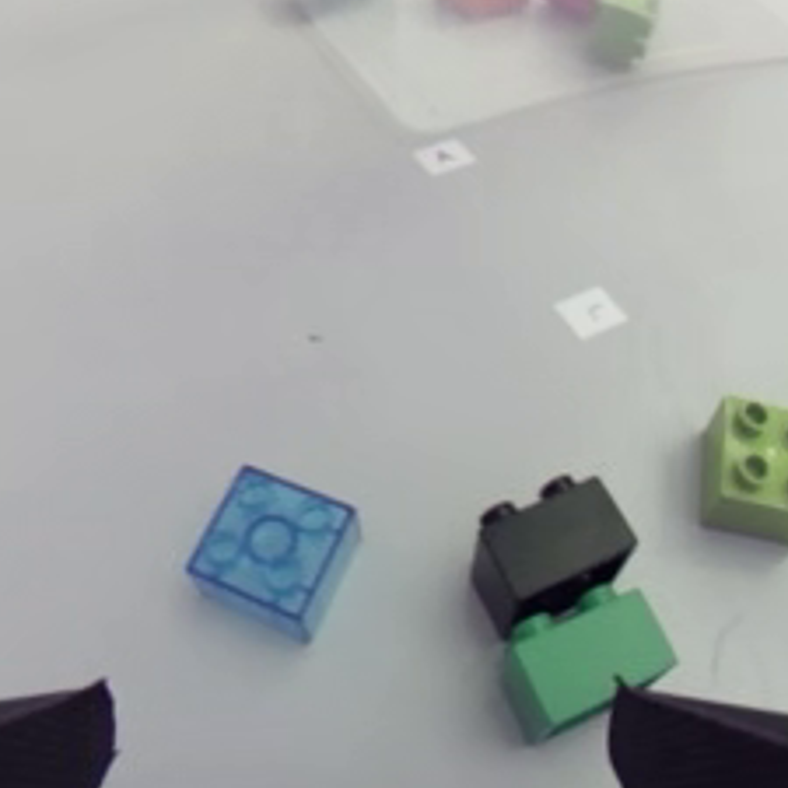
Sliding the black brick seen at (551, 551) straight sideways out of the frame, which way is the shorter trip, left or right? right
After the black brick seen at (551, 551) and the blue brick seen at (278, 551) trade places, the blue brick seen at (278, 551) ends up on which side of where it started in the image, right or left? right
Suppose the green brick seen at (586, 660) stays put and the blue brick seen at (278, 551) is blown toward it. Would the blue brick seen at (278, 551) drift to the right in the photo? yes
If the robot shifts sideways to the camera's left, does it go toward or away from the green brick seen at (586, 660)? away from
